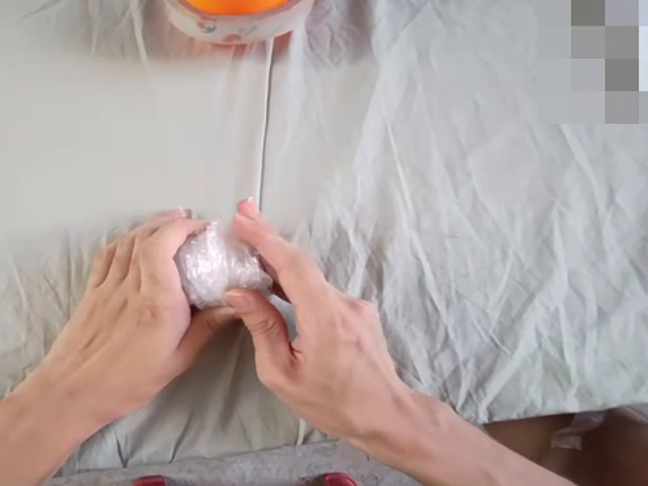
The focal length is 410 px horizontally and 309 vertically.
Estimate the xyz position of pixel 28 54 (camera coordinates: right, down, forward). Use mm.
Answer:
(-201, -179, 251)

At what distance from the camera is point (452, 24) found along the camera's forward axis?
1.164 feet

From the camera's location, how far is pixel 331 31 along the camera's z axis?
1.063 ft

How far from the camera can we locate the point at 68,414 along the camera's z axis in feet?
0.56

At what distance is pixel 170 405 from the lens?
23.5 centimetres

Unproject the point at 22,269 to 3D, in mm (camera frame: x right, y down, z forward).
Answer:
(-188, 21, 220)

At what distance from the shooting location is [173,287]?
0.650ft

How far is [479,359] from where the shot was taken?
0.31 metres

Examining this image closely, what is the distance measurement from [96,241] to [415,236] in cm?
21.3

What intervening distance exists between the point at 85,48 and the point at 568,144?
0.35 m

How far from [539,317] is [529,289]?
24 mm

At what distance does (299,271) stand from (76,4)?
0.30 m

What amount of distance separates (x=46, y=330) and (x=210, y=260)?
131 millimetres

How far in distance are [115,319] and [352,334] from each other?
0.393 feet

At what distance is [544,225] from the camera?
34.0cm

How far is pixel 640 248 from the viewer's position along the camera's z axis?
14.17 inches

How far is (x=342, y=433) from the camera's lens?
0.21m

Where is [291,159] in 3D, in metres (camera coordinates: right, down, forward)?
(-0.023, -0.074, 0.292)
